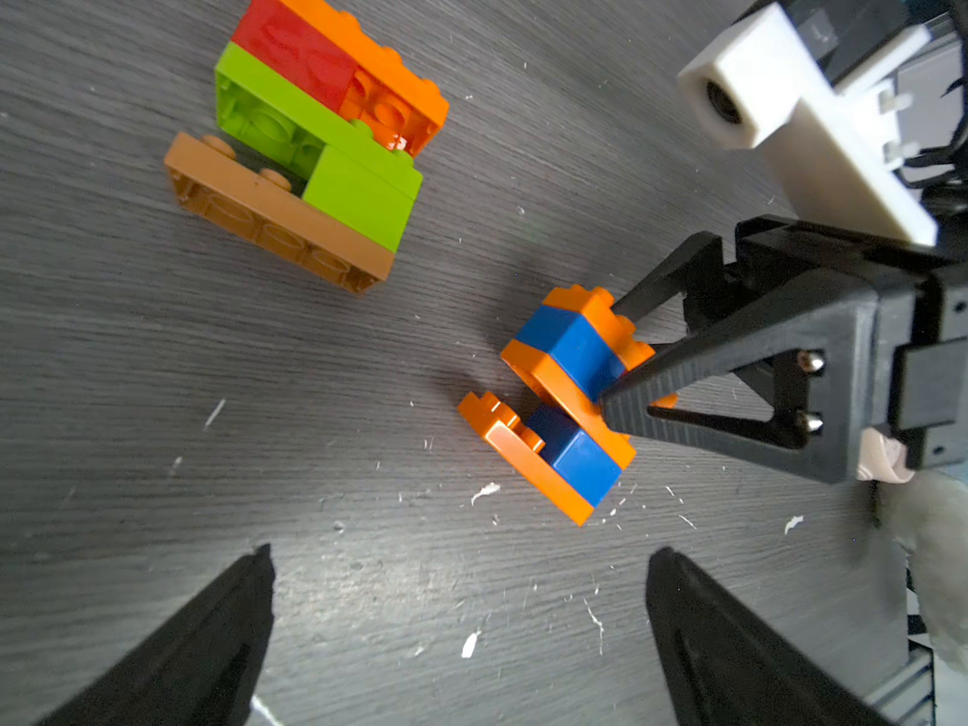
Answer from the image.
Straight-line range from the fingertips to the small blue brick at x=574, y=455: 82 mm.
The arm's lateral step to align the jaws with the orange oblong brick at x=489, y=417 is 15 mm to the right.
To be level with the orange oblong brick at x=489, y=417, the gripper must still advance 64 mm.
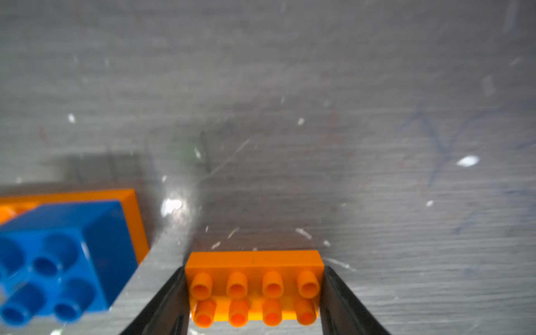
Straight-line range from the fingertips to the orange lego brick at x=244, y=286: 17 mm.
The arm's lateral step to align the jaws with the blue brick at x=69, y=264 is 57 mm to the left.
